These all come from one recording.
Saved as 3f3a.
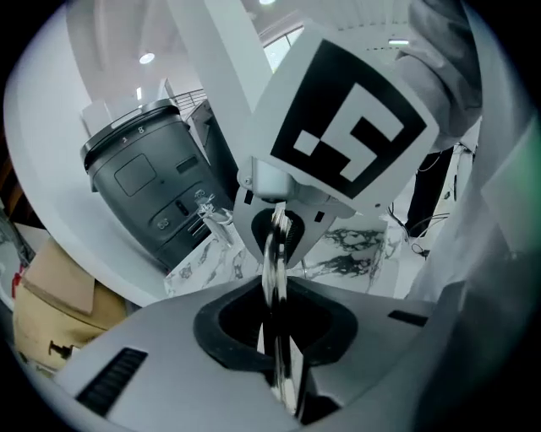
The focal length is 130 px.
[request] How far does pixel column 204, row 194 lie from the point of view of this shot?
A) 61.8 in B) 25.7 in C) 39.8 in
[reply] B
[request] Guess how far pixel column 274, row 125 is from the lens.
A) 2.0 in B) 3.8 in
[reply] A
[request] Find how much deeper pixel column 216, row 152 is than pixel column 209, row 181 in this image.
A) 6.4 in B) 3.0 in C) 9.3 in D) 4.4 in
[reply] C
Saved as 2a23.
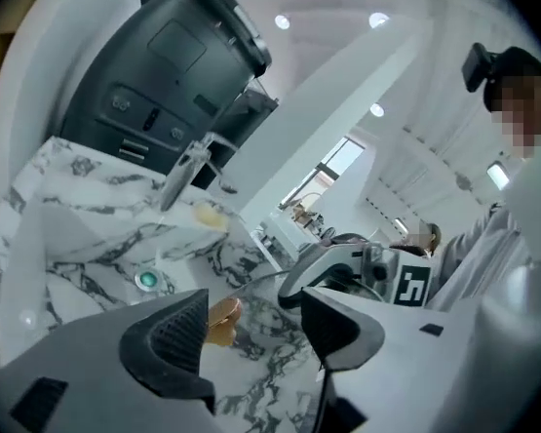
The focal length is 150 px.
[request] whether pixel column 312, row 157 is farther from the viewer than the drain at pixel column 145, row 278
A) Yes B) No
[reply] A
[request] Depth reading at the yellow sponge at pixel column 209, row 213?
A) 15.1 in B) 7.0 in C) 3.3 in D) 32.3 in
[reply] A
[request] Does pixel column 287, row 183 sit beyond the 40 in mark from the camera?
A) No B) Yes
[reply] A
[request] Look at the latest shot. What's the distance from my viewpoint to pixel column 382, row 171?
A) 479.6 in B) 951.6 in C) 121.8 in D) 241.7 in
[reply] C
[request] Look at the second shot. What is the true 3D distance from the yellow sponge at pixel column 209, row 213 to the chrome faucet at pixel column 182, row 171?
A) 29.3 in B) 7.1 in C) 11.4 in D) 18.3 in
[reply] B
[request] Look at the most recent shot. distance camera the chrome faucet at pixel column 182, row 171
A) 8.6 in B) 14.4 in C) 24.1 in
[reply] A
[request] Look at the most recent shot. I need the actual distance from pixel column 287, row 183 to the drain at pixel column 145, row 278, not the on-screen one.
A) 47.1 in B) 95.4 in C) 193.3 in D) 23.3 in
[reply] D
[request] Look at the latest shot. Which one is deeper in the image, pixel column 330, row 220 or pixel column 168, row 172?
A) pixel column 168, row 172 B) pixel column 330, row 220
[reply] B
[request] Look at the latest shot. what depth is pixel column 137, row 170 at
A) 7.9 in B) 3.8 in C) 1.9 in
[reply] A
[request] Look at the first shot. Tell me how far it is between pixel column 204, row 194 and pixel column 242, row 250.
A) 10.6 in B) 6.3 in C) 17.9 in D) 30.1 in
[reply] C
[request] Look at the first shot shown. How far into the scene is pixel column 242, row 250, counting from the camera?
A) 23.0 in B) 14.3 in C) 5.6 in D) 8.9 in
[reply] B
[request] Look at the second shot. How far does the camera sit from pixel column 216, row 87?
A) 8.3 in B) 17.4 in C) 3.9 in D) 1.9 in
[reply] B
